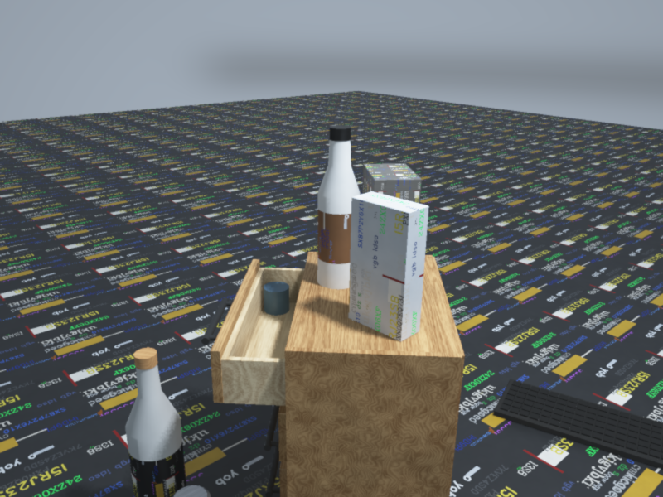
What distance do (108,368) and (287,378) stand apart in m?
0.758

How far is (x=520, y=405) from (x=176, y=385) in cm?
71.2

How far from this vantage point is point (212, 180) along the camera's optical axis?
113.76 inches

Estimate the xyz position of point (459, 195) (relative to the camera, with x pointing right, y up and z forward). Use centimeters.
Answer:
(58.4, 24.4, 269.5)

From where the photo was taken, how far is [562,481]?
1.008m

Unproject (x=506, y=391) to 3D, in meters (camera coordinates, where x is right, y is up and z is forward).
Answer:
(0.365, -0.298, 1.230)

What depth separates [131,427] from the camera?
822 millimetres

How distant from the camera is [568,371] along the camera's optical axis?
1330mm

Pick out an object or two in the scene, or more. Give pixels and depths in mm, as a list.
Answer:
- bottle [336, 212]: 823 mm
- keyboard [583, 422]: 1139 mm
- box [387, 263]: 707 mm

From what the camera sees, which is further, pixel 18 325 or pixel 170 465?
pixel 18 325

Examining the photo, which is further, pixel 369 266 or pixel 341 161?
pixel 341 161

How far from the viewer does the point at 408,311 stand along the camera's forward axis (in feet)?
2.355

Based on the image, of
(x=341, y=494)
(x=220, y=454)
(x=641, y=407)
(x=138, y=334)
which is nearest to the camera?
(x=341, y=494)

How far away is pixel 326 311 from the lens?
799 mm

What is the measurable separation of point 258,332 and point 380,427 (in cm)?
26.9

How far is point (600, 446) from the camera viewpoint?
1082 mm

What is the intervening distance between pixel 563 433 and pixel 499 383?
0.637 feet

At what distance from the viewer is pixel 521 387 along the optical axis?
124.1 centimetres
